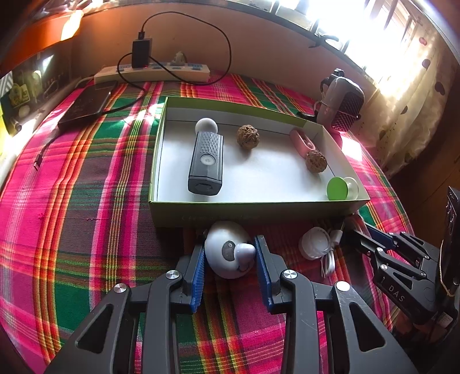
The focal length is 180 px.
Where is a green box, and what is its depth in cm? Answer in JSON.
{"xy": [253, 211], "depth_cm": 12.7}
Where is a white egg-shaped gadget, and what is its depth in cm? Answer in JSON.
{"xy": [230, 253], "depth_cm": 10.4}
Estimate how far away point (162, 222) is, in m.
0.118
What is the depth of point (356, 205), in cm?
17.3
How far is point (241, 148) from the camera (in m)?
0.204
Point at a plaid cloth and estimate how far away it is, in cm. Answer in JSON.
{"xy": [86, 216], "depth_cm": 11.2}
